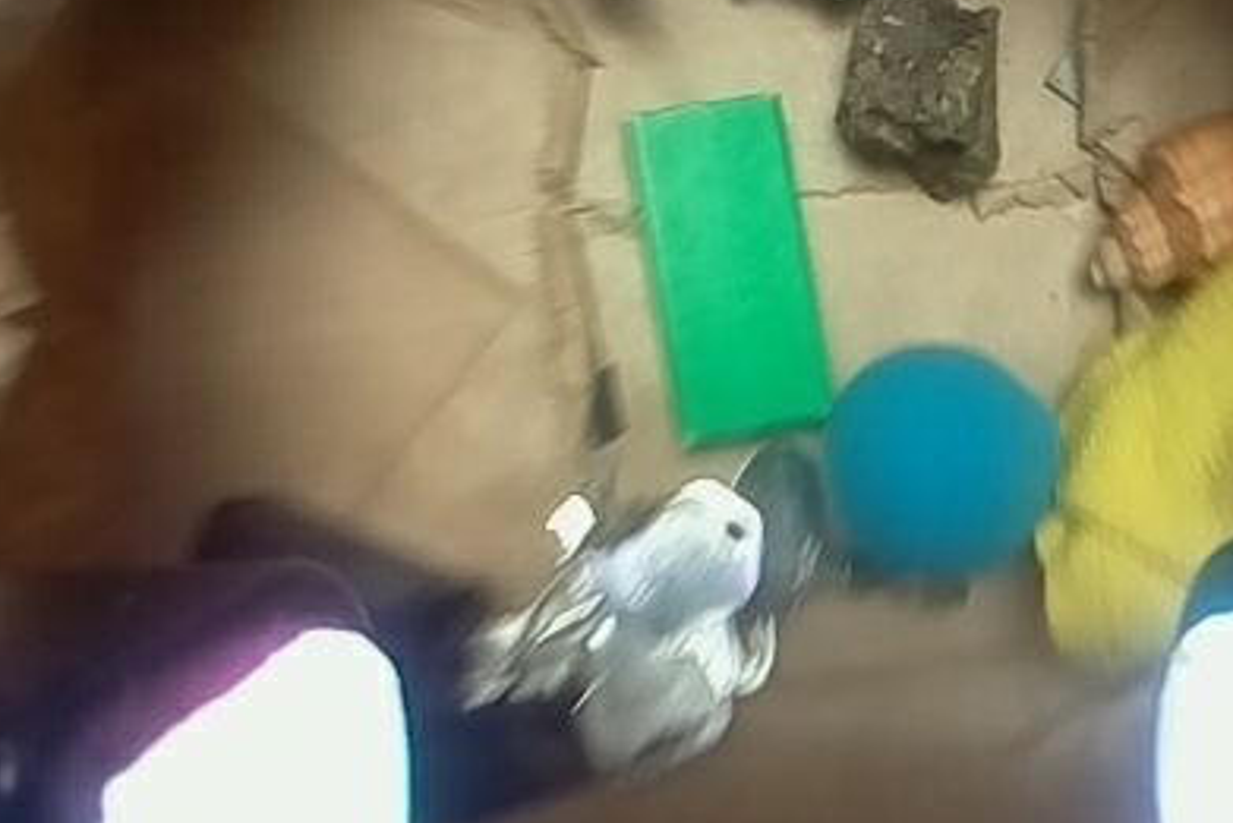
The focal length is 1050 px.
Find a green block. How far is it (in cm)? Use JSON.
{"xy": [730, 269], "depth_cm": 19.4}
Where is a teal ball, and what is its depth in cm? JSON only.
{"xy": [944, 468], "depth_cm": 17.8}
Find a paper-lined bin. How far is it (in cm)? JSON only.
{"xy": [272, 282], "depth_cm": 20.4}
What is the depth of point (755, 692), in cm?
19.7
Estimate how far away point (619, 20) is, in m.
0.211
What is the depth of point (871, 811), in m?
0.194
